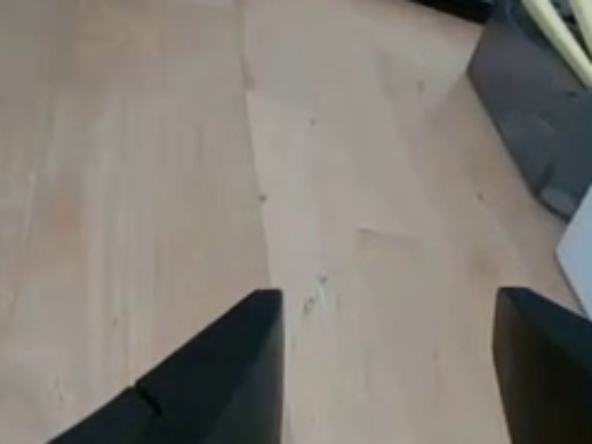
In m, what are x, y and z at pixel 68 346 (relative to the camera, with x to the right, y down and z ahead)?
(-0.073, 0.040, 0.257)

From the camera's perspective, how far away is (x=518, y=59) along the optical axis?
489 millimetres

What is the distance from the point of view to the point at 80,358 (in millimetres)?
255

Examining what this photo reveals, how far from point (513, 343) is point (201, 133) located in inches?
11.52

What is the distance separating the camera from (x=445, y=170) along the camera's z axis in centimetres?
43.7

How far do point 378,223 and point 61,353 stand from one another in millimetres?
171

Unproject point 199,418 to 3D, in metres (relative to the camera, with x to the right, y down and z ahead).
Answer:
(-0.008, 0.017, 0.069)

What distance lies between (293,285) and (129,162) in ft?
0.295

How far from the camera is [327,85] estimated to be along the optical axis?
0.461 meters

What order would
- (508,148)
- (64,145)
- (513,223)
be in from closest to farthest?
(64,145), (513,223), (508,148)

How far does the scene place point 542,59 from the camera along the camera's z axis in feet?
1.521

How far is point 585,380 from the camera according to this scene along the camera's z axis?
78 mm

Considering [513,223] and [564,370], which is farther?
[513,223]

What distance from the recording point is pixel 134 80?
38.9 cm

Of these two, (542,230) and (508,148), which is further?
(508,148)

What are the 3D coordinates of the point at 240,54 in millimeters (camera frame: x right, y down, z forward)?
(-32, -98, 453)

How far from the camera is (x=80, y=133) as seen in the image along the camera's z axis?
34.1 centimetres

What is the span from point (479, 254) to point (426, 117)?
0.123 meters

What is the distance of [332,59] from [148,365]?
0.932 ft

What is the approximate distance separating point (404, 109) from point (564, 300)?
15.7 cm

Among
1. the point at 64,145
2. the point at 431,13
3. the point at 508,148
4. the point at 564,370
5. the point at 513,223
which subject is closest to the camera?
the point at 564,370

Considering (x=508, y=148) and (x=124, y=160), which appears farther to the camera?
(x=508, y=148)

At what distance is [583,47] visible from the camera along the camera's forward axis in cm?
50.8
